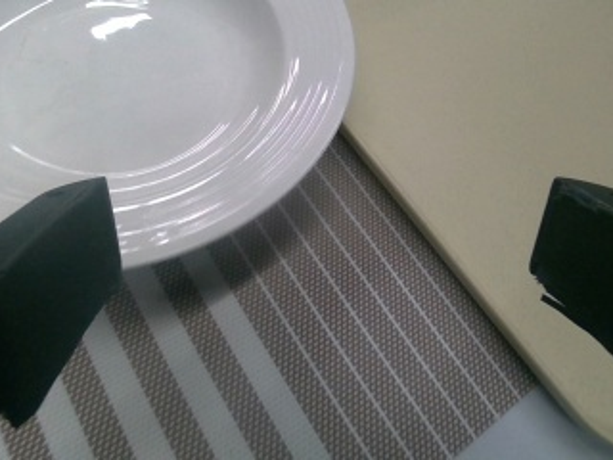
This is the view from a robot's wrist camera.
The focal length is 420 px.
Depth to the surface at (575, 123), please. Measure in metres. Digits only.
0.223
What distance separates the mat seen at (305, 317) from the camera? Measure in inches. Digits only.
6.5
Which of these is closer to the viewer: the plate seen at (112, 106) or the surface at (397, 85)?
plate seen at (112, 106)
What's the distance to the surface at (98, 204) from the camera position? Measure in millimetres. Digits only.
78
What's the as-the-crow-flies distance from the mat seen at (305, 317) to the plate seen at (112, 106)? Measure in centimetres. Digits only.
12.9
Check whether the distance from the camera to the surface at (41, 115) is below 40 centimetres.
Yes.
